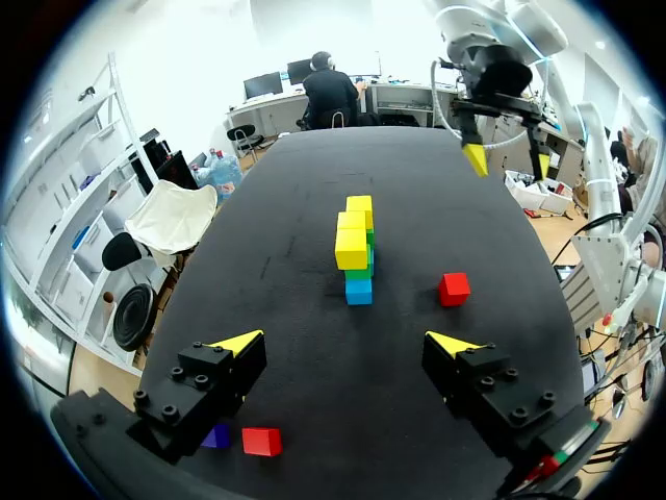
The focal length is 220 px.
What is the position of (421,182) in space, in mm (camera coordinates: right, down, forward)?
(169, -155, 433)

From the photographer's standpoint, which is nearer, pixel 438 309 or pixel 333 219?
pixel 438 309

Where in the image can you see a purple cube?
[216,435]

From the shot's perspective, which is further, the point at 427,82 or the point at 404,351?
the point at 427,82

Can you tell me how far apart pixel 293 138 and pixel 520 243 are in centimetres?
76.0

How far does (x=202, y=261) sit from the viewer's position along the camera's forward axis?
0.35 meters

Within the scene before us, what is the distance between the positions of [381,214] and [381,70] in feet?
9.04

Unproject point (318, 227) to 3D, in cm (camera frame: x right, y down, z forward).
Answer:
(-4.2, -4.7, 37.0)

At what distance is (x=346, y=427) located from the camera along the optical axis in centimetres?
17.6

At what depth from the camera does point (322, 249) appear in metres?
0.34

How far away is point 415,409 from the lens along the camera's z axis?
179 mm

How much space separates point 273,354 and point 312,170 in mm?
427

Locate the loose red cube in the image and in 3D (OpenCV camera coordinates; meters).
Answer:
(453, 289), at (0.130, 0.040, 0.235)

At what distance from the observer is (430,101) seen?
7.062ft

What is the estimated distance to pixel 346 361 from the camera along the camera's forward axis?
0.742ft

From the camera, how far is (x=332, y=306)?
27.4 cm

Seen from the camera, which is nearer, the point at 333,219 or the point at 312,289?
the point at 312,289

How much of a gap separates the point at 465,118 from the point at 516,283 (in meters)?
0.24

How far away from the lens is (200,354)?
6.2 cm
